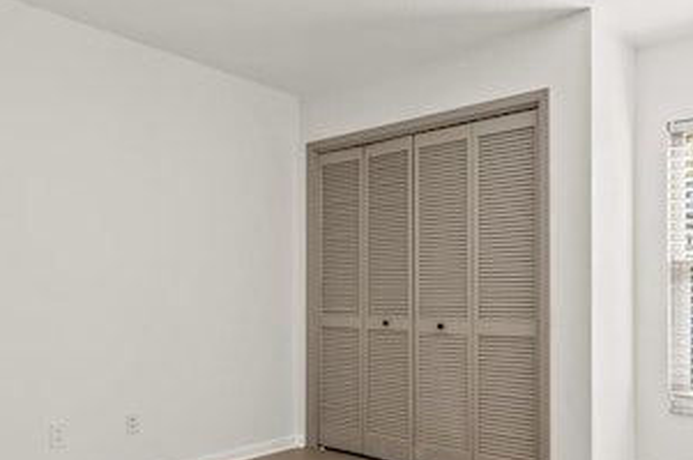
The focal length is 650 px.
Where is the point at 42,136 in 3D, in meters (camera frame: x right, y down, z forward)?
(-1.53, -0.46, 3.15)

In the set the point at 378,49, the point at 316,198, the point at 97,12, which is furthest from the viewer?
the point at 316,198

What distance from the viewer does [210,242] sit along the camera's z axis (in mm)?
3994

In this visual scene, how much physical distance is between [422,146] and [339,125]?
645 millimetres

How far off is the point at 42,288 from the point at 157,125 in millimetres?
1187

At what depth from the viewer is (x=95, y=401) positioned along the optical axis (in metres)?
3.25

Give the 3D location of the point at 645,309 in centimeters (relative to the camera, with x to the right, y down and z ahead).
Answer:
(165, 47, 383)

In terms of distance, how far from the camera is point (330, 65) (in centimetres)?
412

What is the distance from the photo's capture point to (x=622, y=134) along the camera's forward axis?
3.81 meters

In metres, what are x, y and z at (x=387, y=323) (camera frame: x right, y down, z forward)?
(0.25, 0.62, 4.22)

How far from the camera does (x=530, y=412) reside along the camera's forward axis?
3550 mm

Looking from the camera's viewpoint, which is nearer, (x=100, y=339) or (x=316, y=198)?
(x=100, y=339)

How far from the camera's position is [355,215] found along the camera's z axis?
4.46 m

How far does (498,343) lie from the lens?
3.73 m

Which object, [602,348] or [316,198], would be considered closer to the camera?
[602,348]

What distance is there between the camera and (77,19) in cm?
334

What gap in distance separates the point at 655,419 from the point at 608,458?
486mm

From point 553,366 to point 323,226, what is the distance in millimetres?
1850

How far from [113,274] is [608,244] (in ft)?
8.62

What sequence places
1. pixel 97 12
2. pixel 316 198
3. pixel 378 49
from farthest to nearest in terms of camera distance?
pixel 316 198
pixel 378 49
pixel 97 12

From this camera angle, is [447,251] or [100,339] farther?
[447,251]

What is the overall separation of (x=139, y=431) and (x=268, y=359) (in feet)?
3.60

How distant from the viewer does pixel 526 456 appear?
3.53 meters
